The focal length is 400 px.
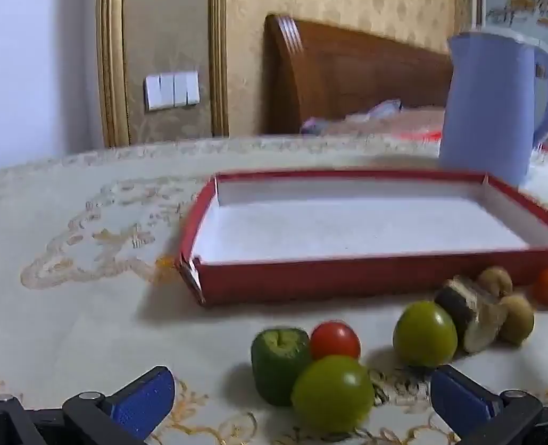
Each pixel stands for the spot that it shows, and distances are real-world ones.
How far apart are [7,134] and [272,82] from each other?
89.6 cm

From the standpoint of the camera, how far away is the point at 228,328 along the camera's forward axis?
226 millimetres

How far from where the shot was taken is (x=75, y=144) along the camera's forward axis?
0.969m

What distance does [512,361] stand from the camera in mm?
186

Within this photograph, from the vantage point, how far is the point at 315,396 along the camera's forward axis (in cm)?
14.9

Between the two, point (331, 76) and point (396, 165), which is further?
point (331, 76)

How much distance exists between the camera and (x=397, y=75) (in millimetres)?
1858

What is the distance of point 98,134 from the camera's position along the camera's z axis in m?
0.949

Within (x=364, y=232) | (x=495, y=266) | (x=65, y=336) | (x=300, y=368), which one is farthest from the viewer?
(x=364, y=232)

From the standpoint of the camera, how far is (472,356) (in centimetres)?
19.4

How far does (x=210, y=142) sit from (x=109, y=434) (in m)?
0.709

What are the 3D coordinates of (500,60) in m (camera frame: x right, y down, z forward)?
(0.311, -0.241, 0.468)

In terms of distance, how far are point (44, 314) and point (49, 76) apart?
873 millimetres

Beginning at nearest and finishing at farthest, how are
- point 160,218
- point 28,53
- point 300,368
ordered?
1. point 300,368
2. point 160,218
3. point 28,53

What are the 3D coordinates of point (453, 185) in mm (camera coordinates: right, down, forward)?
(203, -46, 425)

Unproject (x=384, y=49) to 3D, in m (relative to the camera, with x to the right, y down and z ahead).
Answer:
(0.515, -0.856, 1.764)

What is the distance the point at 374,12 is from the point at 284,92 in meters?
0.858

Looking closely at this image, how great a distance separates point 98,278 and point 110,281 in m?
0.013

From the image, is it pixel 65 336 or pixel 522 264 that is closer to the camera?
pixel 65 336

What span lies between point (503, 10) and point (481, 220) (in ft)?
12.229

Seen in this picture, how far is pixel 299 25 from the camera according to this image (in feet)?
4.397

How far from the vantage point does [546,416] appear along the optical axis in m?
0.073

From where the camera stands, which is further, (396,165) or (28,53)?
(28,53)
